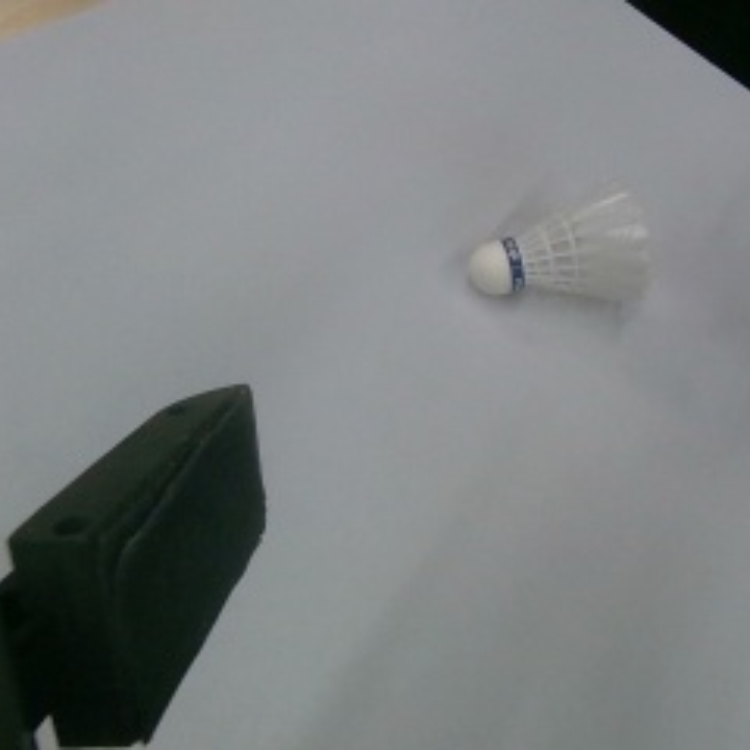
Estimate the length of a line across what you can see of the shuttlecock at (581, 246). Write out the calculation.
Actual size ≈ 7.8 cm
Edges: (479, 246), (648, 246)
Size in the image = 648 − 479 = 169 px
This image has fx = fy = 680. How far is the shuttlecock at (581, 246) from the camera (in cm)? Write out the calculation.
Distance = focal length × actual size ÷ size in the image = 680 × 7.8 ÷ 169 = 31.4 cm
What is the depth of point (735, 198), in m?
0.422
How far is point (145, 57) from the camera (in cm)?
33.6
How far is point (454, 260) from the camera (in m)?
0.339
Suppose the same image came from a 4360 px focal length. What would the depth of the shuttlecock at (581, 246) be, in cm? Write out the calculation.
Distance = focal length × actual size ÷ size in the image = 4360 × 7.8 ÷ 169 = 201.2 cm
